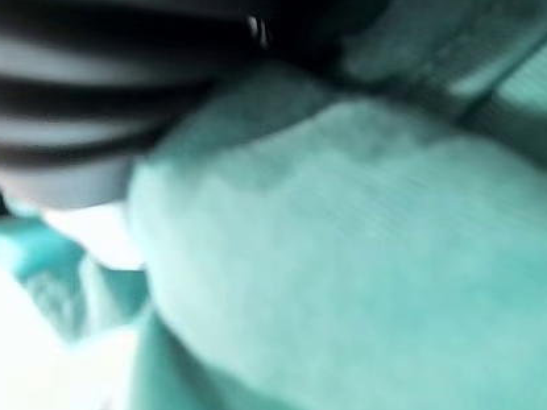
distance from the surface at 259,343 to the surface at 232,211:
23 mm
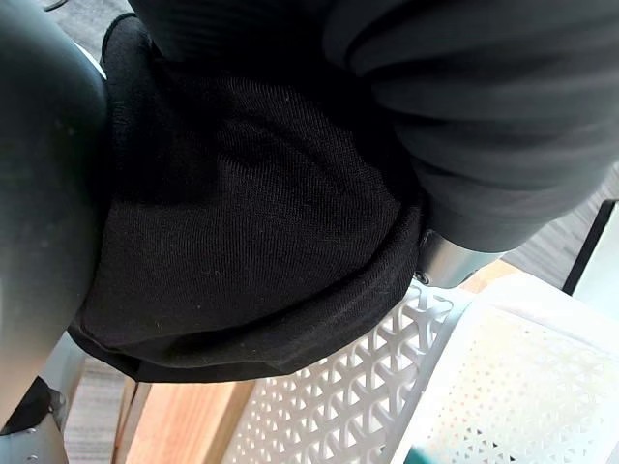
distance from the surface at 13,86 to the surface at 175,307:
57 mm
